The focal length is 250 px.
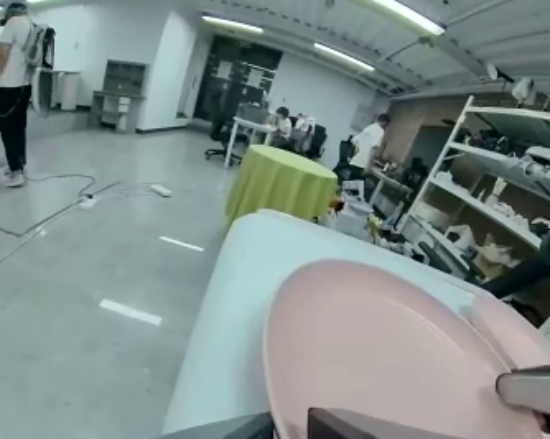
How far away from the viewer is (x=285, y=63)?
575.5 cm

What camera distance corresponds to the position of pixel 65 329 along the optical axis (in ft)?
2.75

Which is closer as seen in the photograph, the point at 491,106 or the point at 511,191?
the point at 511,191

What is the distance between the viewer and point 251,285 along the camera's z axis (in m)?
0.23

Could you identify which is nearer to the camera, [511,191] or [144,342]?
[144,342]

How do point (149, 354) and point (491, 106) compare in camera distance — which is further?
point (491, 106)

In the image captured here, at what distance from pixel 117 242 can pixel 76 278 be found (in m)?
0.41

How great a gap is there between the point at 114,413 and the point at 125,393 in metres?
0.09

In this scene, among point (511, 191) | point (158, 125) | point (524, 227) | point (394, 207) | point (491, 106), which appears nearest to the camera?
point (524, 227)

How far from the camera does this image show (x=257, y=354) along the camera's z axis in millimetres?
158

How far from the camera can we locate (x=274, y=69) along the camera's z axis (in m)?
5.85

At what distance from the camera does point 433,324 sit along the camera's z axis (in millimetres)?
191

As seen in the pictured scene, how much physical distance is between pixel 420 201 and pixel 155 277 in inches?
105.21

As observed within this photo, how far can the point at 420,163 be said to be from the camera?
11.169 feet

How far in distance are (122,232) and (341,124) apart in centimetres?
570.2

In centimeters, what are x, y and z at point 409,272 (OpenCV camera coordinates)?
(23.6, 8.4, 39.6)

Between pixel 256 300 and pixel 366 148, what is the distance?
11.890 ft

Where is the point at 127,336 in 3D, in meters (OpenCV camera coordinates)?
(-0.658, 0.475, 0.926)

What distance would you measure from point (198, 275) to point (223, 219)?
89.6cm

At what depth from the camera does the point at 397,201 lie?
438.3 centimetres

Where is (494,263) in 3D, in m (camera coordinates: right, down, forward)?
(1.542, 0.227, 1.373)

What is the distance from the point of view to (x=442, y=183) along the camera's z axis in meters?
2.32

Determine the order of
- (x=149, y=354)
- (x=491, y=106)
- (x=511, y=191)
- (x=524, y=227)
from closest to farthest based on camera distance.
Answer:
1. (x=149, y=354)
2. (x=524, y=227)
3. (x=511, y=191)
4. (x=491, y=106)
